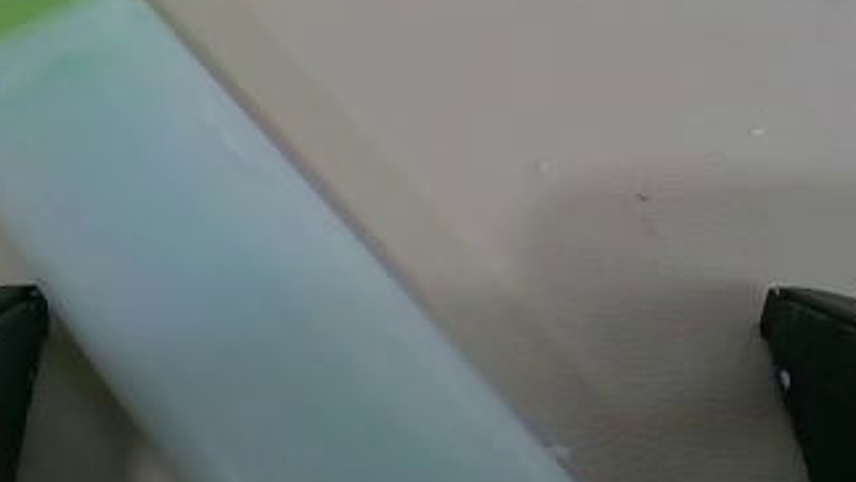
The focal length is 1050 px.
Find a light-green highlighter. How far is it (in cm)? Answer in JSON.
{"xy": [263, 369], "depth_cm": 8.8}
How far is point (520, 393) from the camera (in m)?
0.102
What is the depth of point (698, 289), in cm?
10.6
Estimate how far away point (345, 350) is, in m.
0.089
